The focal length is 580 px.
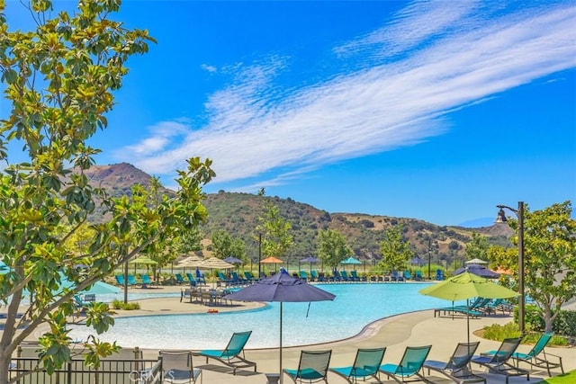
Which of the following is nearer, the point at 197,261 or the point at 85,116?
the point at 85,116

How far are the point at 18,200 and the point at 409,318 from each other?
18191 millimetres

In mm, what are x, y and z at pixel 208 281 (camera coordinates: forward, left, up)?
(39000, 5400, -6041)

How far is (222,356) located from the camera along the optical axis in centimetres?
1162

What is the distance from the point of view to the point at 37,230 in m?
4.86

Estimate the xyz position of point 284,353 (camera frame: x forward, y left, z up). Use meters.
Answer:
(13.77, 0.08, -3.88)

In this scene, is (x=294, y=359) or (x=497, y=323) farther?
(x=497, y=323)

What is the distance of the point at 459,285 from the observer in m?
11.9

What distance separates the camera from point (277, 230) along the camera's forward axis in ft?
152

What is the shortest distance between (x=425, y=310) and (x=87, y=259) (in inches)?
799

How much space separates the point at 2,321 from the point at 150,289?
1450cm

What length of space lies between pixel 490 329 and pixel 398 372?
25.8ft

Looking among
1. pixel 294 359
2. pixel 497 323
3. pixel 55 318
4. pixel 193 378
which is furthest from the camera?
pixel 497 323

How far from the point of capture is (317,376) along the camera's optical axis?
9.93 m

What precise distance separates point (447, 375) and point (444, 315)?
495 inches

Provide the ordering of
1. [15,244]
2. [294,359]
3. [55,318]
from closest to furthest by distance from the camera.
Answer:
[15,244], [55,318], [294,359]

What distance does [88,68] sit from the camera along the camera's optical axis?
18.2 feet

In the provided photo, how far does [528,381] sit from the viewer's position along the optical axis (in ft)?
35.9

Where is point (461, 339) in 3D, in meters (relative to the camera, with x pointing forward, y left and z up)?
(16.47, -4.96, -4.23)

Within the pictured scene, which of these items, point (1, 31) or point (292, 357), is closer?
point (1, 31)

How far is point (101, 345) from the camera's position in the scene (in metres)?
5.68

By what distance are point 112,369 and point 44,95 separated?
6.00m

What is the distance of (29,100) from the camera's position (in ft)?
17.7
